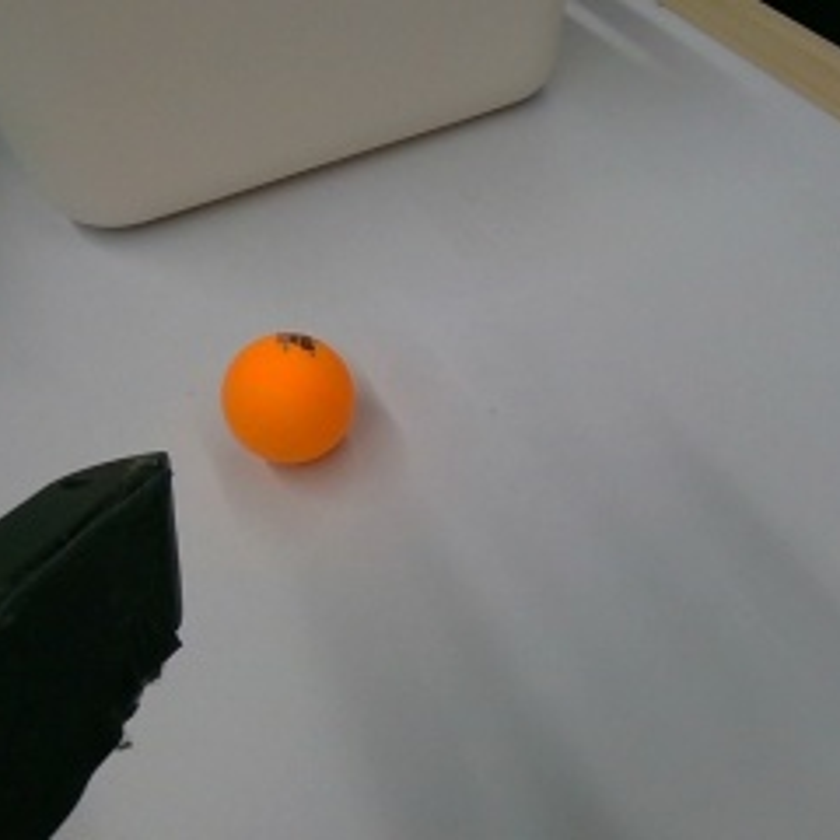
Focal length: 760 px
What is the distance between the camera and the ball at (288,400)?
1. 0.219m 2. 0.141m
1
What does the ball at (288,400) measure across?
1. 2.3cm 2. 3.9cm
2
